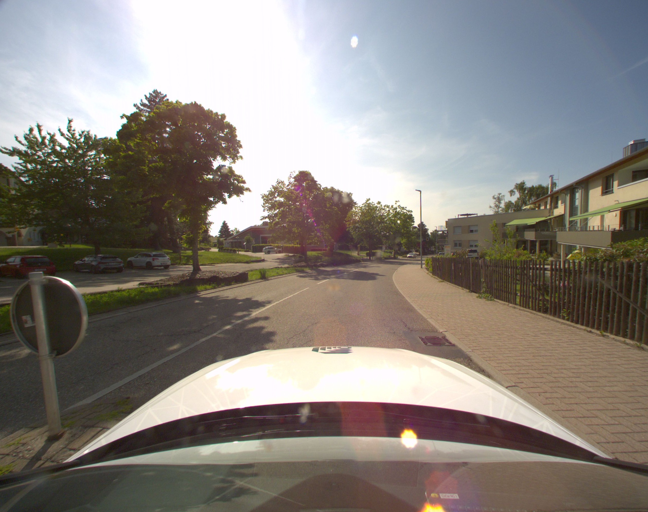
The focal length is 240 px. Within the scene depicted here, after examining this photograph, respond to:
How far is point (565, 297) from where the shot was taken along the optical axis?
4.95m

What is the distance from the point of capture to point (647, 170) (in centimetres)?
1873

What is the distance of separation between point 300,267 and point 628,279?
22167mm

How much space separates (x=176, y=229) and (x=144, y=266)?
14677 mm

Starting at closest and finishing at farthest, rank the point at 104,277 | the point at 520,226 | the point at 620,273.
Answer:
the point at 620,273 → the point at 104,277 → the point at 520,226

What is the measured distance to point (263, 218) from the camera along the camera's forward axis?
144 feet

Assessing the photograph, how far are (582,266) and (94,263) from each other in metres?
26.4

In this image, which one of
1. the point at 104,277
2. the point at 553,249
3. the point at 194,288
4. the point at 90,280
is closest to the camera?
the point at 194,288

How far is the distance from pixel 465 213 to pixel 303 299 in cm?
6322

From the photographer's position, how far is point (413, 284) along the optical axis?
11.9m

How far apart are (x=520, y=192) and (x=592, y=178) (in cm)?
3926

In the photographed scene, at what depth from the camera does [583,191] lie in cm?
2449

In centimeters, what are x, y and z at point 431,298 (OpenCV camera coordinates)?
(351, 146, 825)

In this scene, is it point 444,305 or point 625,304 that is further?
point 444,305

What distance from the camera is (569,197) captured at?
28.2m

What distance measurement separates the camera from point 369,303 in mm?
7634

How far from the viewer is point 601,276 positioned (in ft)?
14.2

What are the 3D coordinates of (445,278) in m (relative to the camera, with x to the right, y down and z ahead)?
(6.00, 1.20, 12.40)

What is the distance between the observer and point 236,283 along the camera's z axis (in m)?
12.8

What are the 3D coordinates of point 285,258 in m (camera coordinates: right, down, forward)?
(-7.35, 0.74, 41.81)

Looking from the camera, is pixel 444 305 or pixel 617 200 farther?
pixel 617 200

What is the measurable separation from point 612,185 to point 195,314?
31.9 m
